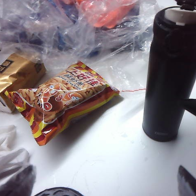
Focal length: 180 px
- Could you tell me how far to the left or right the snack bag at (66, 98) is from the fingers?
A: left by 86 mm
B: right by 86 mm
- A
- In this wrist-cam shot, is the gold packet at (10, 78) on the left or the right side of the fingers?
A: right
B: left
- B
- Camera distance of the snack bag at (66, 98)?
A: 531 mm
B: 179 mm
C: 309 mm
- C
